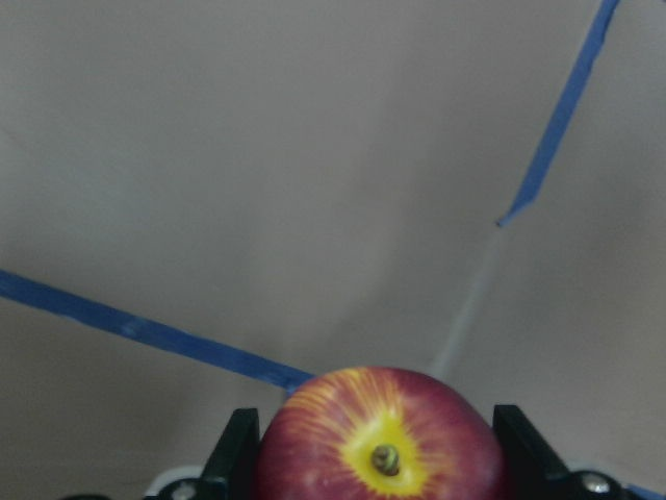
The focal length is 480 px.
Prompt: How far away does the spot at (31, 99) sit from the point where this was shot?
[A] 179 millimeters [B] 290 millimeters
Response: [A] 179 millimeters

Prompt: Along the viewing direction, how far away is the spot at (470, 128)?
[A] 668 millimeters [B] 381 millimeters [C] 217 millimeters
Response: [C] 217 millimeters

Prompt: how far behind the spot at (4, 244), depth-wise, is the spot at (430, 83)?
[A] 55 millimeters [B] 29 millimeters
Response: [B] 29 millimeters

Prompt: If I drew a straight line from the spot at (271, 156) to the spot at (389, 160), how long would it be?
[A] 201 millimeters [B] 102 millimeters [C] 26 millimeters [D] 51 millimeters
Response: [D] 51 millimeters

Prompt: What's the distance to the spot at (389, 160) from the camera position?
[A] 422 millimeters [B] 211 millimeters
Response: [B] 211 millimeters

